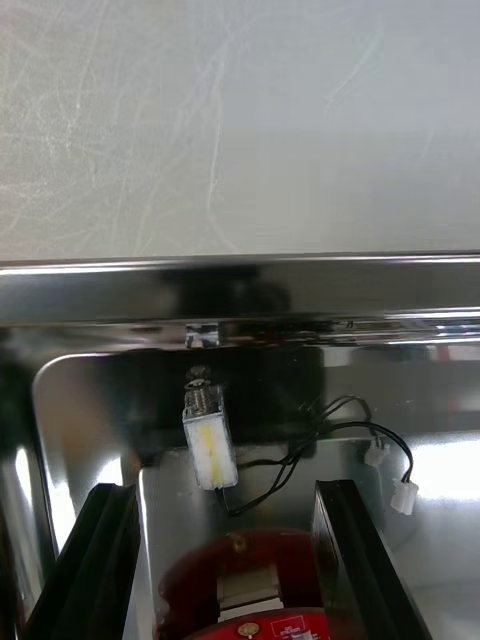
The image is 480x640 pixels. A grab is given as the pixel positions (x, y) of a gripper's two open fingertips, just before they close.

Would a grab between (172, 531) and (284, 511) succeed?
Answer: No

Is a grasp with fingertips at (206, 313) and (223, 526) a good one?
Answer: No

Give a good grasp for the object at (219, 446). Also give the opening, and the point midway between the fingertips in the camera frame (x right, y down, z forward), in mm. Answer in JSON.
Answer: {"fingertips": [[149, 438], [267, 413]], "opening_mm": 34, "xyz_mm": [-6, 33, 111]}

